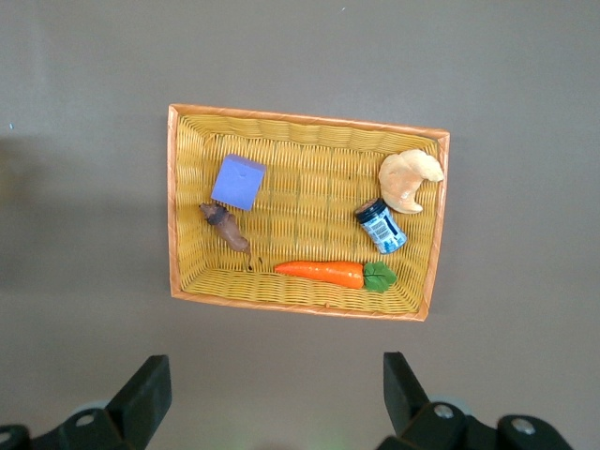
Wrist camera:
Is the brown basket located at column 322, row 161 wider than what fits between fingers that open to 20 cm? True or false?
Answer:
True
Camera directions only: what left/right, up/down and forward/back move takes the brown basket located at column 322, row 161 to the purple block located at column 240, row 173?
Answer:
Left by 11.6 cm, down by 2.8 cm, back by 6.4 cm
